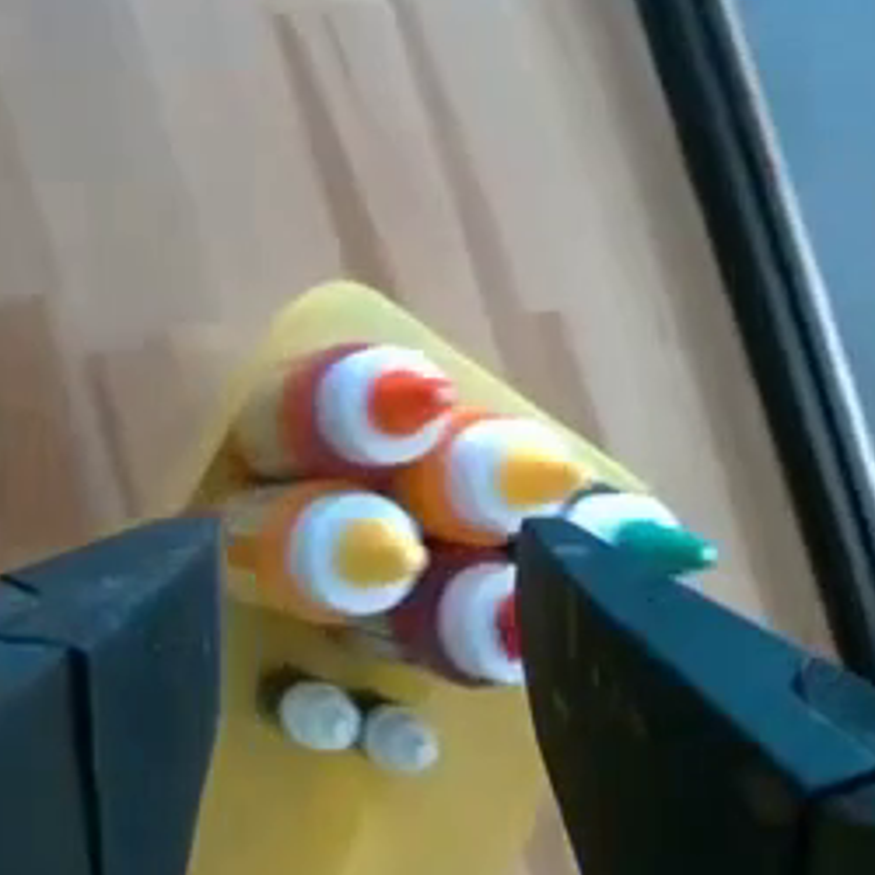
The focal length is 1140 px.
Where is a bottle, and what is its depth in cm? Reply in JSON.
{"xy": [320, 540], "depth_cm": 25.4}
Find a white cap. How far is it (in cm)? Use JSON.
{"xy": [320, 719], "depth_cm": 31.3}
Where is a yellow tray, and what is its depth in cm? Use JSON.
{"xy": [351, 859], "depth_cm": 34.9}
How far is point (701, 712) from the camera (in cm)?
6.9
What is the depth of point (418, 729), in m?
0.319
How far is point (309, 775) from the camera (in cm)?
34.8
